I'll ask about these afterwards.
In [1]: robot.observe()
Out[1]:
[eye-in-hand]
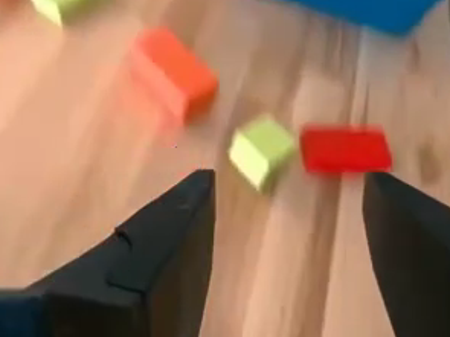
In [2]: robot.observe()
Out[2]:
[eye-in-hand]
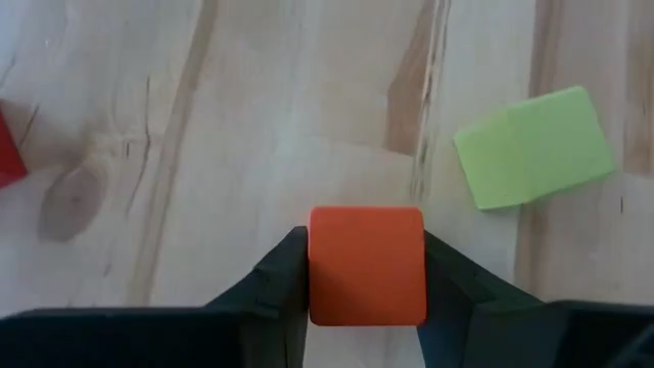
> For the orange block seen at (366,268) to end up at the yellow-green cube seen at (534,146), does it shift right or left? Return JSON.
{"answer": "right"}
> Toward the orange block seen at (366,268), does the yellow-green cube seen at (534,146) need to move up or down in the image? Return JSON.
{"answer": "down"}
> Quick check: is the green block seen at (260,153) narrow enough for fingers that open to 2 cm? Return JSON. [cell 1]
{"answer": false}
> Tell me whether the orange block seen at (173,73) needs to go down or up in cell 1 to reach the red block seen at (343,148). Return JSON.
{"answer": "down"}
